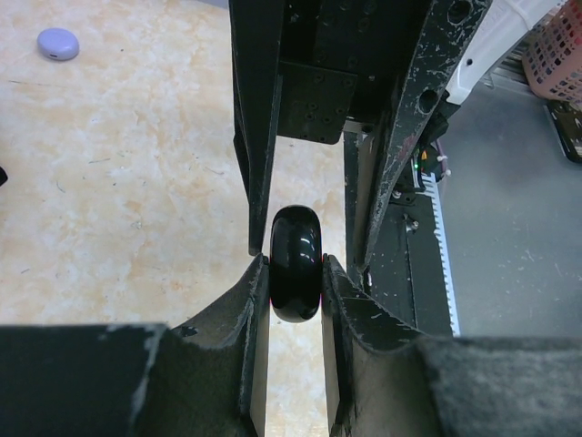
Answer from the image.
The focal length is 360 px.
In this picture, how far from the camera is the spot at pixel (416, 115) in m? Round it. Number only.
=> 0.14
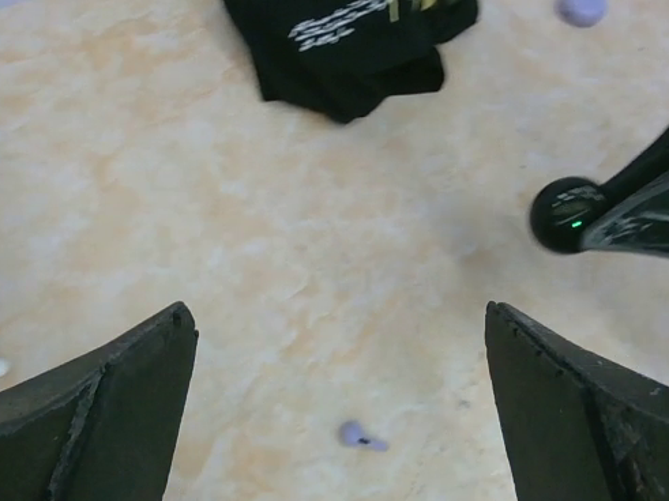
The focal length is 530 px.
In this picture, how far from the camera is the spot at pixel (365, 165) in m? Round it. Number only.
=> 0.48
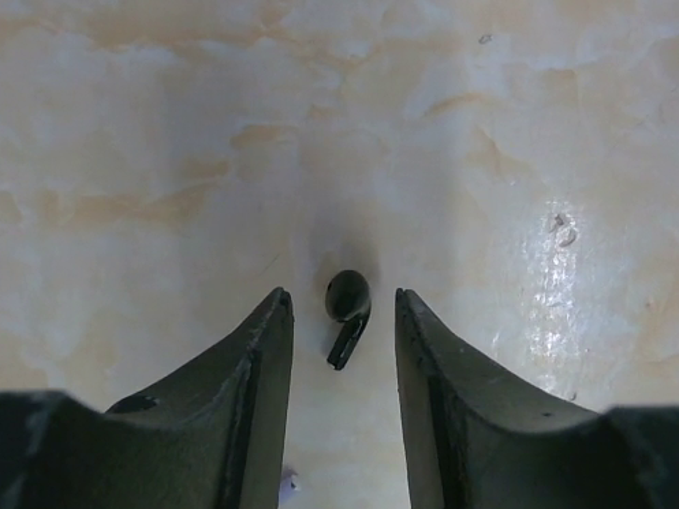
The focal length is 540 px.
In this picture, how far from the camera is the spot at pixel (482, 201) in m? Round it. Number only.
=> 0.16
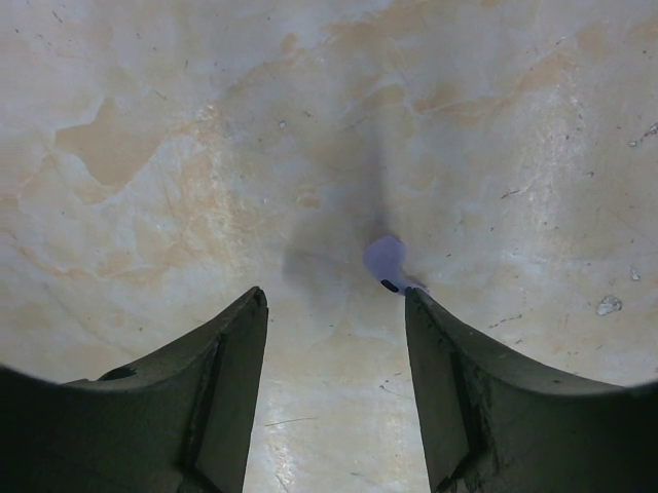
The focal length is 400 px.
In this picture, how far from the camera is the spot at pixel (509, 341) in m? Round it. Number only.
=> 0.16
